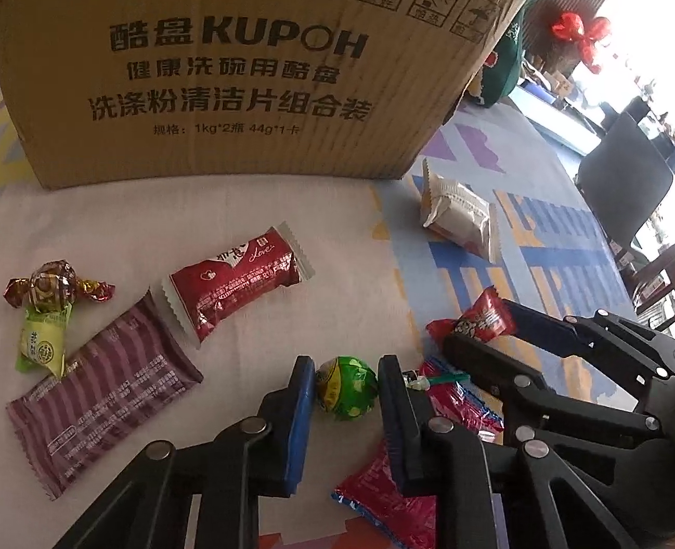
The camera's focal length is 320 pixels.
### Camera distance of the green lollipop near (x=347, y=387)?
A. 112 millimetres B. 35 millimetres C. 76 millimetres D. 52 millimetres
A

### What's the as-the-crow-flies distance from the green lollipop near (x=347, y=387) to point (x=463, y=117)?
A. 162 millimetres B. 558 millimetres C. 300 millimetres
C

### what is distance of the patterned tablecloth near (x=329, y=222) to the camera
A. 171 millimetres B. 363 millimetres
A

